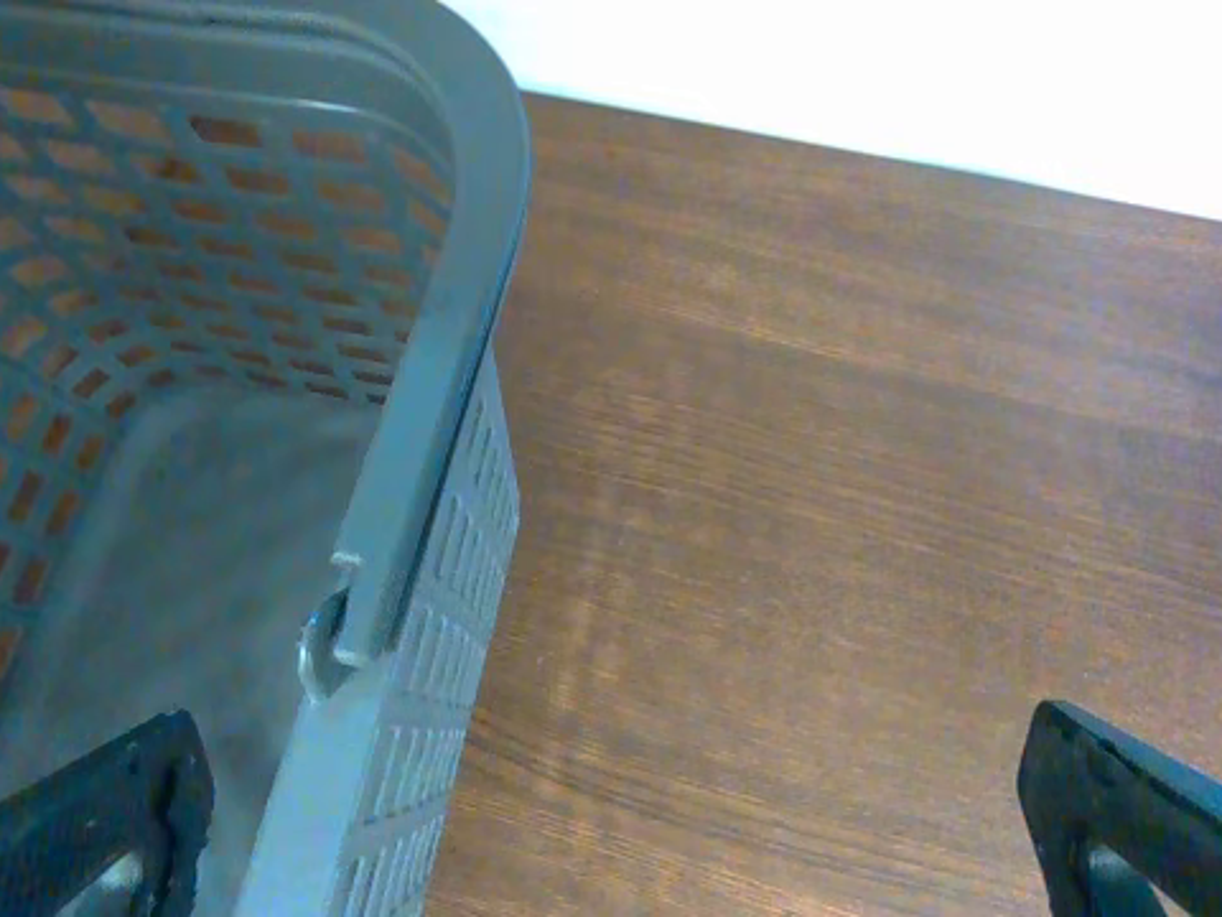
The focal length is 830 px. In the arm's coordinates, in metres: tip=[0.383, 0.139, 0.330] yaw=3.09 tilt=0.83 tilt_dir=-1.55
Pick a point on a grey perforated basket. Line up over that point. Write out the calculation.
Grey perforated basket: at (164, 205)
Where the gripper would land: (668, 778)
Gap right in the picture ~ -0.189 m
Gap up in the picture ~ 0.203 m
Picture right, in the arm's axes = (cos(yaw), sin(yaw)) = (cos(3.09), sin(3.09)) = (-0.999, 0.052)
Picture up, in the arm's axes = (-sin(yaw), cos(yaw)) = (-0.052, -0.999)
Move = gap right * picture right + gap up * picture up = -0.189 * (-0.999, 0.052) + 0.203 * (-0.052, -0.999) = (0.178, -0.213) m
Goal = tip + move = (0.383, 0.139) + (0.178, -0.213) = (0.561, -0.074) m
Distance to move = sqrt(0.178**2 + (-0.213)**2) = 0.278 m
Lined up already (within 0.02 m)? 0.278 >= 0.02, so no
